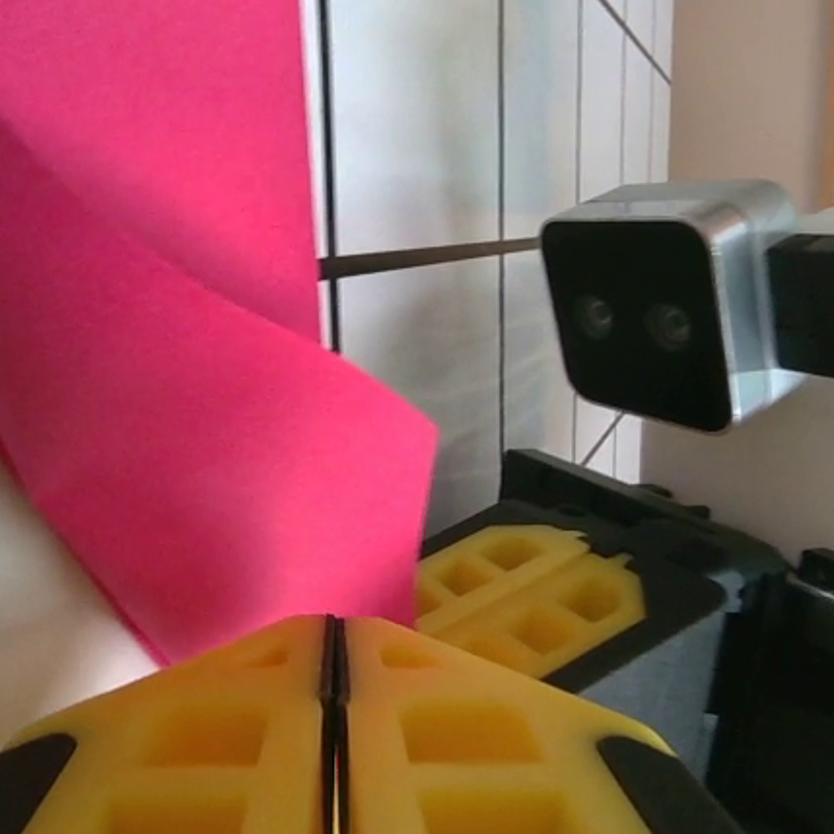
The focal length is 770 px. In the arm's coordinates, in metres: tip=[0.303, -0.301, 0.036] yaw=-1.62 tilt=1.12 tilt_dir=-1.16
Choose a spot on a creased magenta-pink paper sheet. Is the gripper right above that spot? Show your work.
Creased magenta-pink paper sheet: at (67, 115)
Going straight down, the gripper lands at: (229, 628)
Gap right in the image ≈ -0.020 m
Gap up in the image ≈ 0.063 m
Image right, in the arm's axes = (cos(yaw), sin(yaw)) = (cos(-1.62), sin(-1.62)) = (-0.049, -0.999)
Image up, in the arm's axes = (-sin(yaw), cos(yaw)) = (0.999, -0.049)
Move = gap right × image right + gap up × image up = -0.020 × (-0.049, -0.999) + 0.063 × (0.999, -0.049) = (0.064, 0.017) m
New position = tip + move = (0.303, -0.301) + (0.064, 0.017) = (0.367, -0.284) m
Distance to move = √(0.064² + 0.017²) = 0.066 m
Lined up (within 0.02 m)? 0.066 ≥ 0.02, so no
